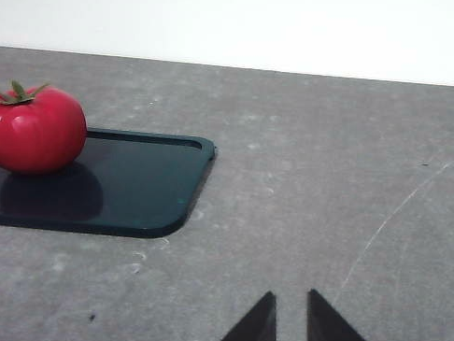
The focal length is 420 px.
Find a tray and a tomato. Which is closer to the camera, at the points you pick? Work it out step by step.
Tray: at (122, 186), depth ≈ 36.6 cm
Tomato: at (33, 128), depth ≈ 33.1 cm
Depths: 33.1 < 36.6
Answer: tomato
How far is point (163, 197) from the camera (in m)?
0.35
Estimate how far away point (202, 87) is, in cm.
59.8
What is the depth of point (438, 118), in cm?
56.8
